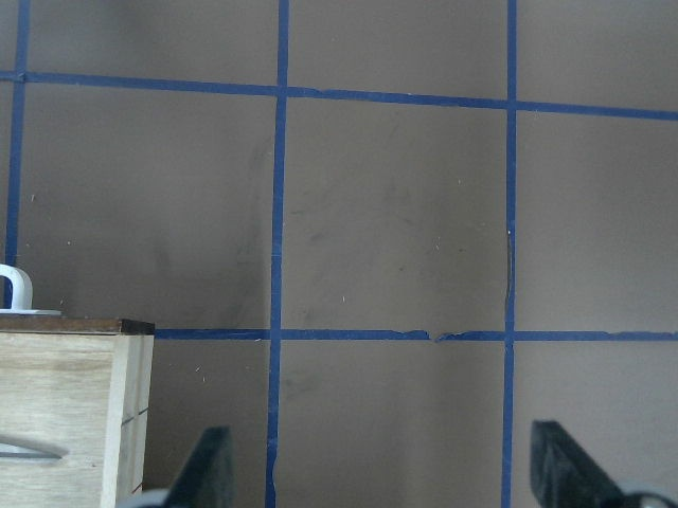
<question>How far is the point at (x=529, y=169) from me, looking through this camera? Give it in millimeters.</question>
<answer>Somewhere near 508 millimeters.</answer>
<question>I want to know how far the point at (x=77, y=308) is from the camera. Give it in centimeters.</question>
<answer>The depth is 45.7 centimeters.</answer>
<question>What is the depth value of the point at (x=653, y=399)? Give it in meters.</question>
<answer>The depth is 0.521 meters.</answer>
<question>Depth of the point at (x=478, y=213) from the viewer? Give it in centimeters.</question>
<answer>50.1 centimeters.</answer>
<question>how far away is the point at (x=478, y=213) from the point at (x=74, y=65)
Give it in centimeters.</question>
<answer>That's roughly 41.4 centimeters.</answer>
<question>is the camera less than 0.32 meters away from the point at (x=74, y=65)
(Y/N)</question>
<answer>N.</answer>
